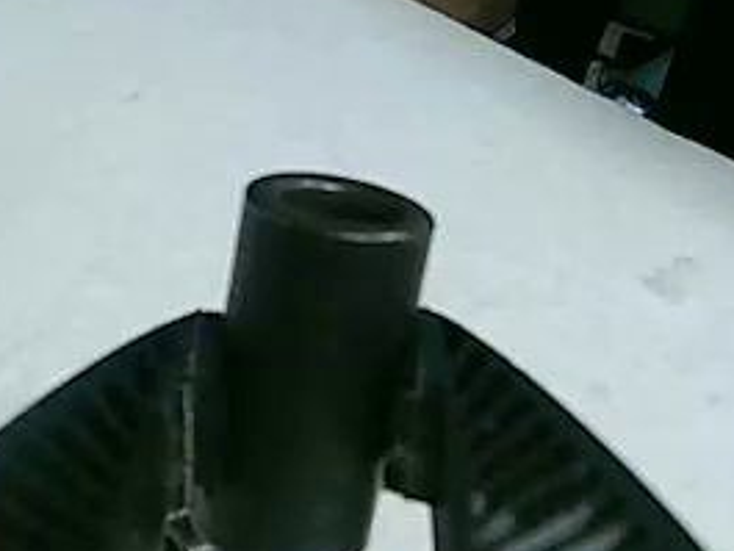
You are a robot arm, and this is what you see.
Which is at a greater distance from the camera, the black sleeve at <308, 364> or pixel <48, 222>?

pixel <48, 222>

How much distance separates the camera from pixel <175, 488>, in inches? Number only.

4.8

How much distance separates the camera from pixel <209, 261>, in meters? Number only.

0.346

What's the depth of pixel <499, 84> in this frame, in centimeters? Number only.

47.7

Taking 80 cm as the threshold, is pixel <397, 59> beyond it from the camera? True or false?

False.

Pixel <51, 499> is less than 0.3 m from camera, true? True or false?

True.

